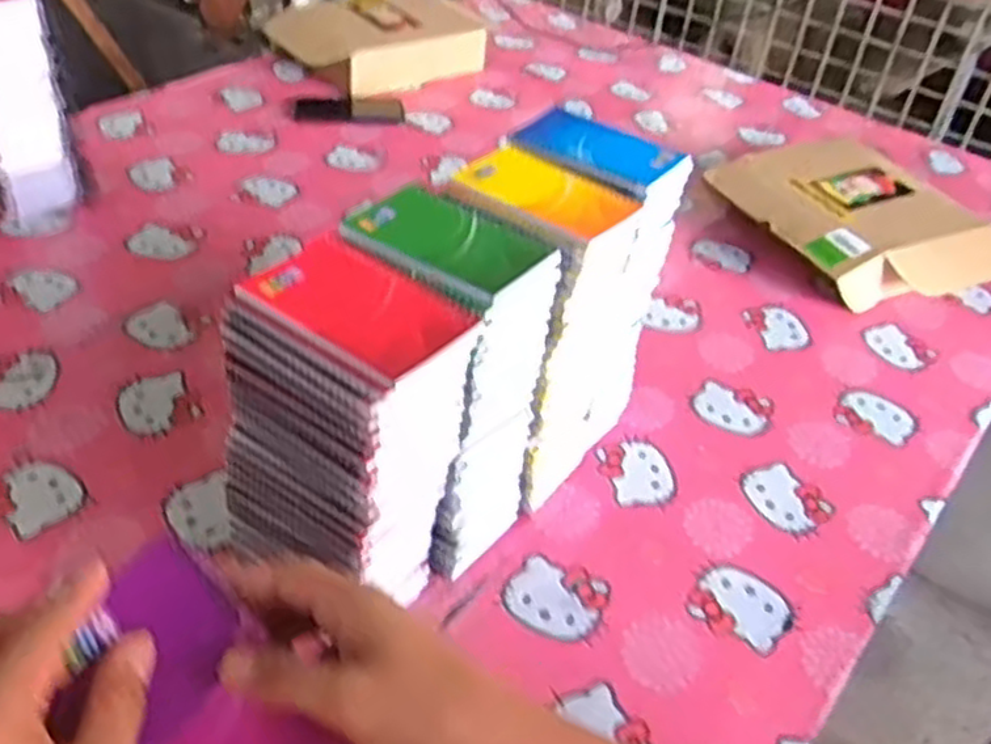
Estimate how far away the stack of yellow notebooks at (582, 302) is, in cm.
77.5
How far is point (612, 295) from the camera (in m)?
0.788
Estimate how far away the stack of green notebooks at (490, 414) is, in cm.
70.9
